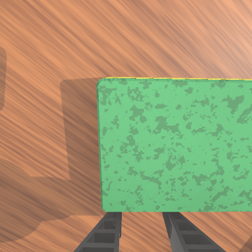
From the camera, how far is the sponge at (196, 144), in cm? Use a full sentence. The sponge at (196, 144) lies at roughly 7.9 centimetres from the camera.
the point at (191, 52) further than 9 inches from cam No.
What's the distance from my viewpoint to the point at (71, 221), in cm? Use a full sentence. The point at (71, 221) lies at roughly 13.5 centimetres from the camera.
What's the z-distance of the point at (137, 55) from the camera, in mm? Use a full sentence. The point at (137, 55) appears at a camera distance of 98 millimetres.
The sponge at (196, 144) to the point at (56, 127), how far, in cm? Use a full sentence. Measured in 3D, the distance from the sponge at (196, 144) to the point at (56, 127) is 8.6 centimetres.
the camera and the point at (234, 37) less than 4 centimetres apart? No.
